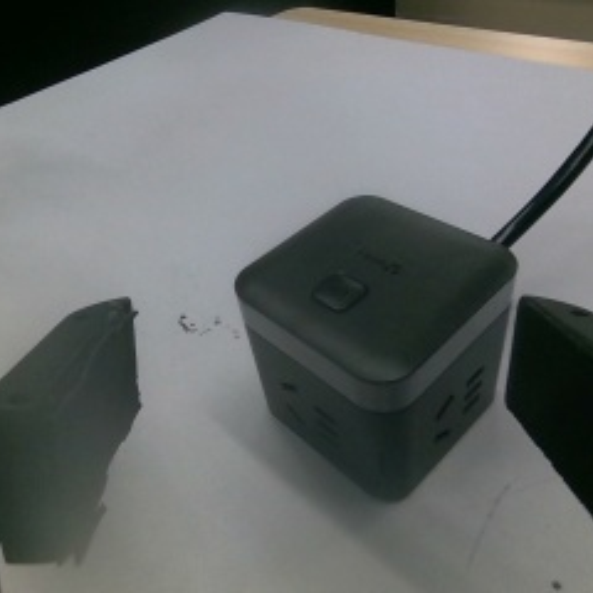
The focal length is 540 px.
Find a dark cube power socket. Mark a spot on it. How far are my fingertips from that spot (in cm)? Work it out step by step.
Where the fingertips would meet: at (318, 327), depth ~ 11.2 cm
Dark cube power socket: at (376, 334), depth ~ 12.6 cm
Forward = object depth - fingertip depth = 12.6 - 11.2 = 1.4 cm
Right of the fingertips ~ 1.5 cm
Down from the fingertips ~ 0.3 cm
Distance = sqrt(forward**2 + right**2 + down**2) = sqrt(1.4**2 + 1.5**2 + 0.3**2) = 2.1 cm
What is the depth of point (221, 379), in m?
0.200
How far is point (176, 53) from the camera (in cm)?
49.4
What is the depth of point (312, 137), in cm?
33.0
